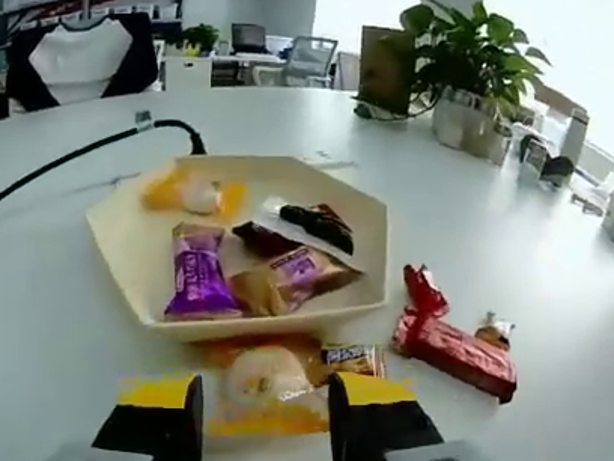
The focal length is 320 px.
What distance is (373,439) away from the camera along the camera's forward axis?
0.225 ft

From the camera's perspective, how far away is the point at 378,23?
266.9 centimetres

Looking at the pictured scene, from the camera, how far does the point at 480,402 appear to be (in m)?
0.141

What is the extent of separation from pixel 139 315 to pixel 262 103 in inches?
25.65

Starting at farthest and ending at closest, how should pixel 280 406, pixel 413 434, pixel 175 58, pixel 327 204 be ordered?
1. pixel 175 58
2. pixel 327 204
3. pixel 280 406
4. pixel 413 434

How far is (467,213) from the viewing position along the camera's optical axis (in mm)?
350

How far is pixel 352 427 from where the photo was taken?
7.5 cm

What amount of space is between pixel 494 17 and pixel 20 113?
1225 millimetres

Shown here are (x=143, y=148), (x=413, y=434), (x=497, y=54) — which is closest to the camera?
(x=413, y=434)

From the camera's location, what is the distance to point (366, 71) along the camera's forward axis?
83.1 centimetres

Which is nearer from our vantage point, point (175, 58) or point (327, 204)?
point (327, 204)

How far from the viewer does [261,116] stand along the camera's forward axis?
1.852ft

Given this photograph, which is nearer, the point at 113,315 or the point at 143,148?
the point at 113,315

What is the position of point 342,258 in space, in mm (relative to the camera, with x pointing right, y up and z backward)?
(22, -17, -196)

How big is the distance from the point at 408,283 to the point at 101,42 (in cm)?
98.2

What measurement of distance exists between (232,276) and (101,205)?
0.353ft

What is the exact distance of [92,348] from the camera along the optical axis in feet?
0.424

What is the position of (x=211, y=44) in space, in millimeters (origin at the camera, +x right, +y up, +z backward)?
(-817, 1699, -2422)

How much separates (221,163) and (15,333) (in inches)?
8.62

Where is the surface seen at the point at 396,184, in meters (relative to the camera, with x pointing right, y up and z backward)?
(0.112, 0.056, -0.379)

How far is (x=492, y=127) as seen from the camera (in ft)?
1.910

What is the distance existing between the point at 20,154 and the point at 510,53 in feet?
3.115

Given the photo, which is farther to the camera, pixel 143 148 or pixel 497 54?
pixel 497 54
